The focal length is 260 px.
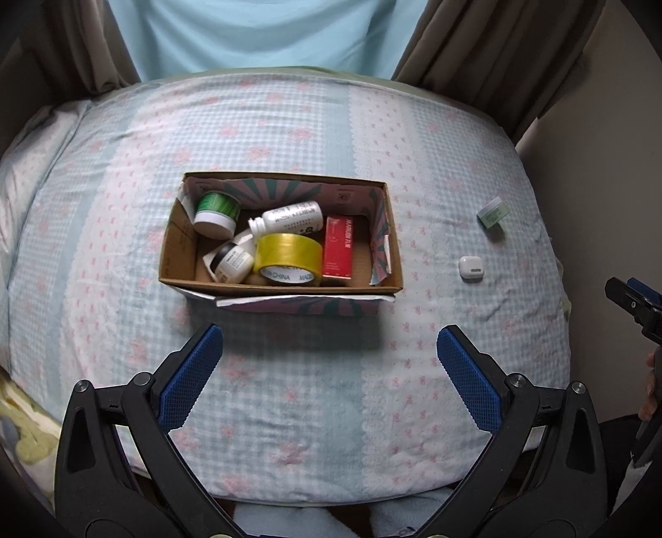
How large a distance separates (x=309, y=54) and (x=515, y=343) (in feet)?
3.468

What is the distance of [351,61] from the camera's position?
0.731 m

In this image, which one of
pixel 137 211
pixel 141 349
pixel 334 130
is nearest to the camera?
pixel 141 349

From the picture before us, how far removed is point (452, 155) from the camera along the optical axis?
56.8 centimetres

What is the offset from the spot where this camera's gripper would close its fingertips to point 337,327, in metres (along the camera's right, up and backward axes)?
(0.011, -0.075, -0.251)

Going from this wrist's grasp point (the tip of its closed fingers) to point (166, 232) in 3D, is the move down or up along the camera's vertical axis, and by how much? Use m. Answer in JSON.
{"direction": "up", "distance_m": 0.067}

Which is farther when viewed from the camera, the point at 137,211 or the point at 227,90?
the point at 227,90

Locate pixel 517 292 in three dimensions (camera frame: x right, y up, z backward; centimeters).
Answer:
(41.4, -8.3, -44.9)

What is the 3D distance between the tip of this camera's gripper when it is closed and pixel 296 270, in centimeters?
23.6

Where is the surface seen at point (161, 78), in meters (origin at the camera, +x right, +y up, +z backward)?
(-0.581, 0.608, -0.566)

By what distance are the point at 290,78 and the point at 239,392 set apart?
75.4 centimetres

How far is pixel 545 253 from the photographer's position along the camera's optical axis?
505 millimetres

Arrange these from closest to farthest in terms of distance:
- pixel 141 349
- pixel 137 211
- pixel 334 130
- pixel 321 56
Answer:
1. pixel 141 349
2. pixel 137 211
3. pixel 334 130
4. pixel 321 56

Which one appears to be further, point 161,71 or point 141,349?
point 161,71

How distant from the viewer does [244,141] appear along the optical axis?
0.489 m

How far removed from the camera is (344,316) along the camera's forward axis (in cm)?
38.9

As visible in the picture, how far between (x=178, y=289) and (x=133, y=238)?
0.206 meters

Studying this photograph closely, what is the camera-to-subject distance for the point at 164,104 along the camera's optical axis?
50.6 centimetres

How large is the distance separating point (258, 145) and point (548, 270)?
0.775 metres

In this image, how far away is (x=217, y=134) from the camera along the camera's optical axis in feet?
1.603

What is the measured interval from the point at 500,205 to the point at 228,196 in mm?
549

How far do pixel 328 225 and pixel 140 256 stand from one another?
34.8 cm

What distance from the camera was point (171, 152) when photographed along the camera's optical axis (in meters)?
0.457

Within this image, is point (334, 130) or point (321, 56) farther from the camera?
point (321, 56)

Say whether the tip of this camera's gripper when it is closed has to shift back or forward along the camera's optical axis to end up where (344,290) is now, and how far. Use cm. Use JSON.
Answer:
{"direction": "forward", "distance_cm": 18.1}

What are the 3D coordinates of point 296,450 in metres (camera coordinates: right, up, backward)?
(-0.052, -0.293, -0.298)

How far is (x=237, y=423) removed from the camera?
301 millimetres
